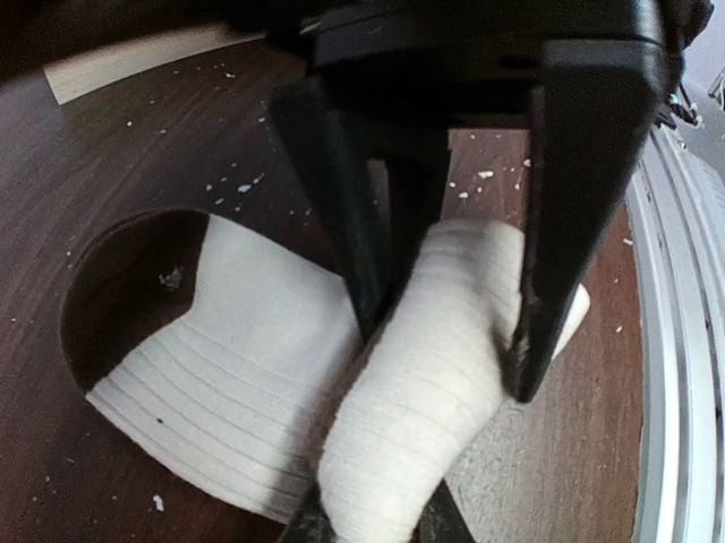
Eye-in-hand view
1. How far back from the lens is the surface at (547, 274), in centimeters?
6.4
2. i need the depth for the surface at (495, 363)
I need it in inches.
3.4
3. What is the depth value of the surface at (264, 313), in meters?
0.114
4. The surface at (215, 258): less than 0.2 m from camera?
Yes
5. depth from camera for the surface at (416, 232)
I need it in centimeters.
11.8
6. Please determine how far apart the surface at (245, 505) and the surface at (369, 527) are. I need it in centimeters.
4.4
